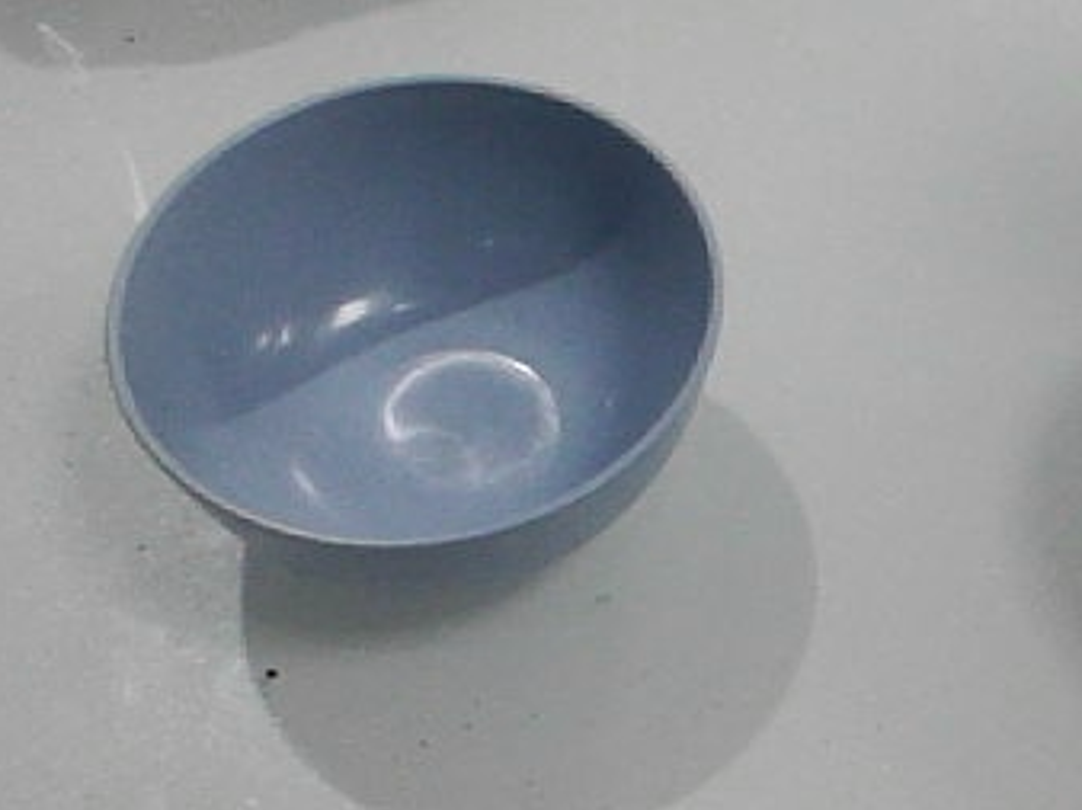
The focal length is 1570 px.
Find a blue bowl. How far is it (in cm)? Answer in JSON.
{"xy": [414, 318], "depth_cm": 40.8}
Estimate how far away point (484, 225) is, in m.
0.402
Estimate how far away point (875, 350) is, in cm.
40.4
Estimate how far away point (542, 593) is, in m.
0.372
